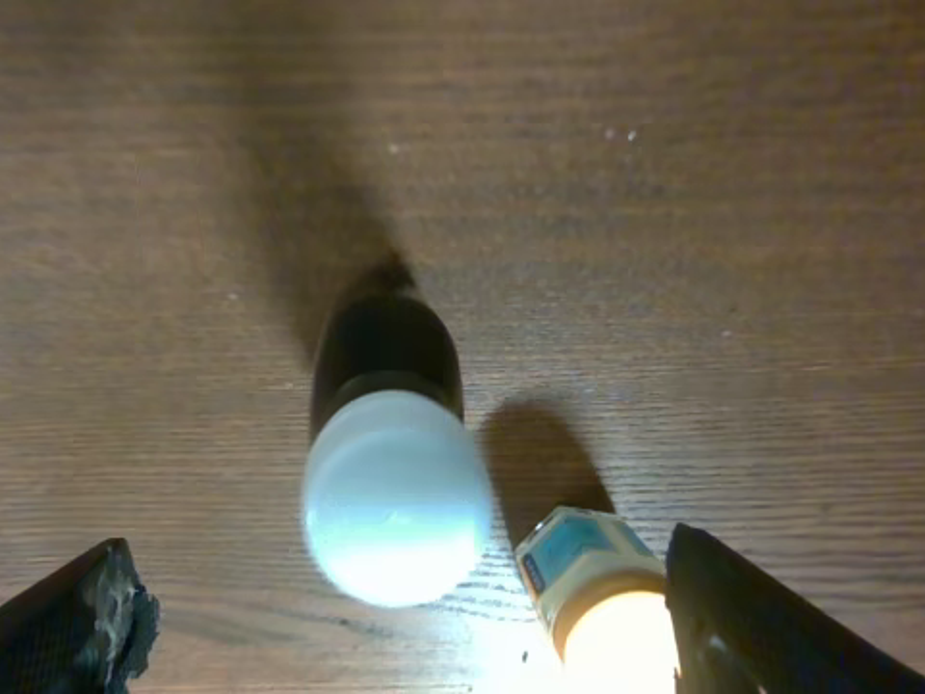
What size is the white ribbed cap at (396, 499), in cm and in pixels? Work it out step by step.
Actual span ≈ 3.3 cm
Endpoints: (396, 392), (396, 606)
Apparent span = 606 - 392 = 214 px
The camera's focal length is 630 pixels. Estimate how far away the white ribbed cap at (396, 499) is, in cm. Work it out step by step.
Distance from the camera = focal length × actual span / apparent span = 630 × 3.3 / 214 = 9.7 cm
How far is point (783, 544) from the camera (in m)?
0.23
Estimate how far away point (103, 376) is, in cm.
20.4
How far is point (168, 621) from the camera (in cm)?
22.3
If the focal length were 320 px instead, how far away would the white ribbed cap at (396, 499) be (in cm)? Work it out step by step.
Distance from the camera = focal length × actual span / apparent span = 320 × 3.3 / 214 = 4.9 cm
